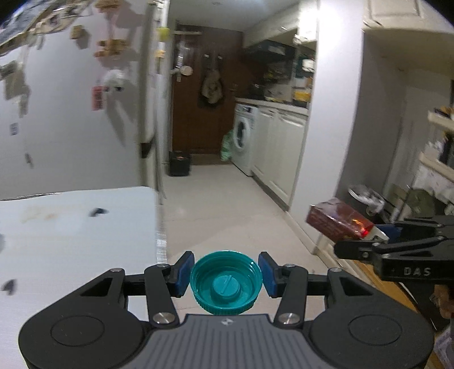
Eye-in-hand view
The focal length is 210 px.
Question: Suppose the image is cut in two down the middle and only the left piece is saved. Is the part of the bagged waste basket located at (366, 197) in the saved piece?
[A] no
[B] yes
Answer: [A]

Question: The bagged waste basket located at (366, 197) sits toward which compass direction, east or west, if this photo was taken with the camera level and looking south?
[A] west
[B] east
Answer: [A]

